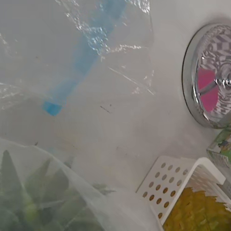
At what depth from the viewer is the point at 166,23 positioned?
0.445 m

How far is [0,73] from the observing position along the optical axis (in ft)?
1.125

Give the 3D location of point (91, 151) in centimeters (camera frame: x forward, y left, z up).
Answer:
(39.8, 2.6, -4.4)

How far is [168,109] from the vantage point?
0.456 m

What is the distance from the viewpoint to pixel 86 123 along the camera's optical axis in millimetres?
393

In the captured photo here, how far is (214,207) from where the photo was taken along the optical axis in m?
0.350

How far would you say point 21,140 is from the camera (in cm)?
35.6

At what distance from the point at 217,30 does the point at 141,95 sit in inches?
6.12

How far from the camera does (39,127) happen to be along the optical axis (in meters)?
0.365

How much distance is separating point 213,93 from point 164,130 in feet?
0.321

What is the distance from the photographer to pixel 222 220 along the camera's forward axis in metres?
0.333

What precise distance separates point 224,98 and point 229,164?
0.101 m

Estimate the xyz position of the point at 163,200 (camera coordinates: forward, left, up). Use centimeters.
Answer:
(36.3, -5.9, -9.7)

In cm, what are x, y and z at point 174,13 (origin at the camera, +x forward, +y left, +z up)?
(45.0, -8.7, 13.3)

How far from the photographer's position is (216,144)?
48.1 centimetres

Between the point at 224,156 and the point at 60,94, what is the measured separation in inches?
9.94
